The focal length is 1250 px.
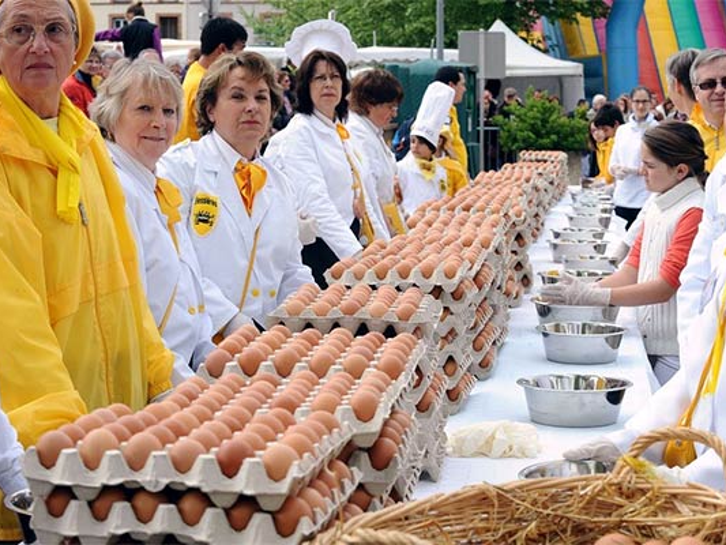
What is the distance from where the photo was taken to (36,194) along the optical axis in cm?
295

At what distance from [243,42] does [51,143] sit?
417 centimetres

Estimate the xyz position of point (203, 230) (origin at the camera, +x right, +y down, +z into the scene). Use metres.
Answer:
(-0.57, -0.15, 4.49)

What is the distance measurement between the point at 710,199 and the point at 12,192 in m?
2.87

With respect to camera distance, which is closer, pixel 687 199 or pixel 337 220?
pixel 687 199

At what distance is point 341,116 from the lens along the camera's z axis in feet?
23.1

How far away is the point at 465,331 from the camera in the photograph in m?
3.94

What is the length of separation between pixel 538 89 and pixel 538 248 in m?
21.5

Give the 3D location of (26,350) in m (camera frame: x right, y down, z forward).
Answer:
(-0.74, 0.17, 2.76)

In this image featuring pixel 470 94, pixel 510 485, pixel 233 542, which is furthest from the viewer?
pixel 470 94

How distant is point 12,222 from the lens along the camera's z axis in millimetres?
2826

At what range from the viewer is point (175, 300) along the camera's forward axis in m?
3.83

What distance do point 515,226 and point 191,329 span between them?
241 centimetres

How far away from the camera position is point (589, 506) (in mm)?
2430

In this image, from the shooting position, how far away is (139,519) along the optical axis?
1882 mm

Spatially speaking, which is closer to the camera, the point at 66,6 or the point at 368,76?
the point at 66,6

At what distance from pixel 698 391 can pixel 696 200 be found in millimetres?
2223

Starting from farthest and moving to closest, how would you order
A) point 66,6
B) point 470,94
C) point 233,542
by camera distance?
1. point 470,94
2. point 66,6
3. point 233,542

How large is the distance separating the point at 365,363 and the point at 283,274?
225cm

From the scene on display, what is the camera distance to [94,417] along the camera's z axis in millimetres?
2033

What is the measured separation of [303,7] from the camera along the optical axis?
40647mm

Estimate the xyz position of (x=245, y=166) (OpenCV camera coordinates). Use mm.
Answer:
(-437, -393, 4662)
